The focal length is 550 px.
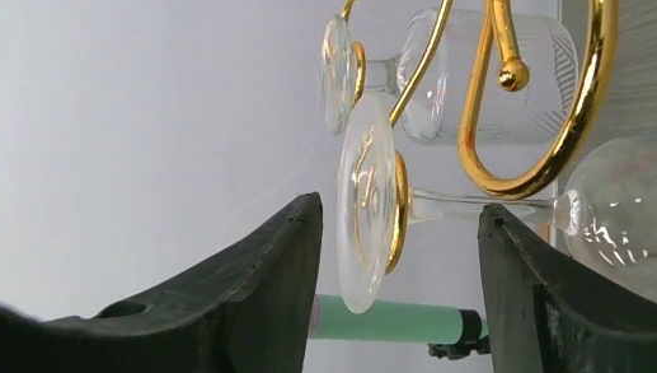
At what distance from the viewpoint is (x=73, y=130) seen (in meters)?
0.660

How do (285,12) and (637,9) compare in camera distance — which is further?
(285,12)

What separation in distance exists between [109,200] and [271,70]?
0.238 meters

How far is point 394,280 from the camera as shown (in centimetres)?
72.9

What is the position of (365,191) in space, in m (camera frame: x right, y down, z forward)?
(0.013, 0.002, 0.193)

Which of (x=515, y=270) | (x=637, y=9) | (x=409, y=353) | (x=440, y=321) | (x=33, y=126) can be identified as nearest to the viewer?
(x=515, y=270)

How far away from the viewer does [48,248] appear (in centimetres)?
66.3

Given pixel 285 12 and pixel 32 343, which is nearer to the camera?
pixel 32 343

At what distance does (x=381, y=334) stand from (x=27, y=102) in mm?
474

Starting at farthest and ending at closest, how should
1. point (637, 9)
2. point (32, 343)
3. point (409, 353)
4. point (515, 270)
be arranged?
point (409, 353) → point (637, 9) → point (515, 270) → point (32, 343)

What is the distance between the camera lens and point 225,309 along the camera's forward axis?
8.0 centimetres

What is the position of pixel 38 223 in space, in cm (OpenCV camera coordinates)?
(-31.6, 3.9, 66.0)

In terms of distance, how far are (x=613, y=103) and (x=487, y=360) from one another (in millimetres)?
399

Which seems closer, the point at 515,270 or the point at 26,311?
the point at 515,270

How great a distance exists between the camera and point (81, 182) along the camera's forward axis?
0.664 metres

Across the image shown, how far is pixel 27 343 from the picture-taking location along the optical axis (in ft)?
0.144

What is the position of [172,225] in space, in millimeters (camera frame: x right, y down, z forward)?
(-180, 45, 682)

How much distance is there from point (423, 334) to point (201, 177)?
1.136ft

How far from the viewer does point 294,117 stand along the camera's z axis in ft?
2.290

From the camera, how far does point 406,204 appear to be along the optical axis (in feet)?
0.557

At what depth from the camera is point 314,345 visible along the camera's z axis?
2.352ft

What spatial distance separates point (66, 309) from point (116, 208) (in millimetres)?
123
